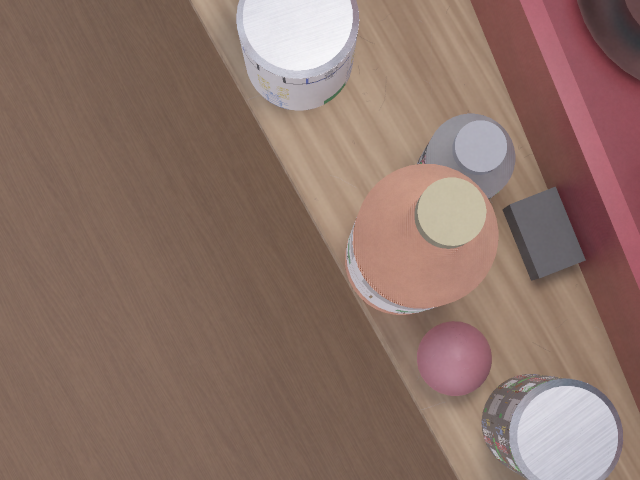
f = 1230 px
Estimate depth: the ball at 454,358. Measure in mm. ~782 mm
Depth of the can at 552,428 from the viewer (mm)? ~706 mm
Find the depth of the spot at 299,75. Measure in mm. ~737 mm
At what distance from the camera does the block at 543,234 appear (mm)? ~807 mm
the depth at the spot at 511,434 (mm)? ~709 mm
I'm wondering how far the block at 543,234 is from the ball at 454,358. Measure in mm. ~103 mm
